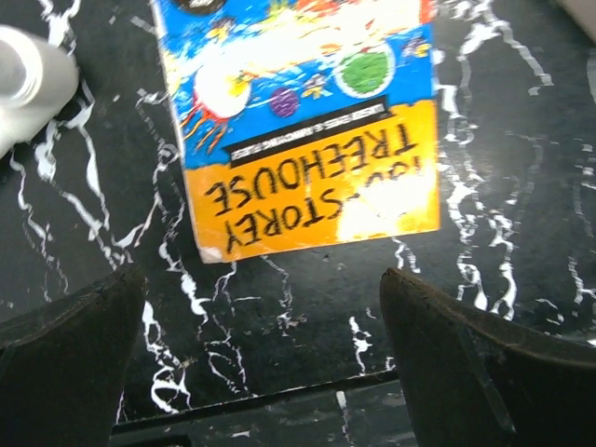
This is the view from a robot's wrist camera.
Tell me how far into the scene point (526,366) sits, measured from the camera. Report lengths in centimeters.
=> 7.1 centimeters
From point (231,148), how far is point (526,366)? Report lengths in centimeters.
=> 16.2 centimeters
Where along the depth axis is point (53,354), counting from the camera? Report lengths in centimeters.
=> 8.4 centimeters
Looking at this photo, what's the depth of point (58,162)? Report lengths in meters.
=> 0.224 meters
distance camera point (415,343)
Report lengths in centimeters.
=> 12.0 centimeters
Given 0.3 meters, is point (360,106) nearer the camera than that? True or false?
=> true
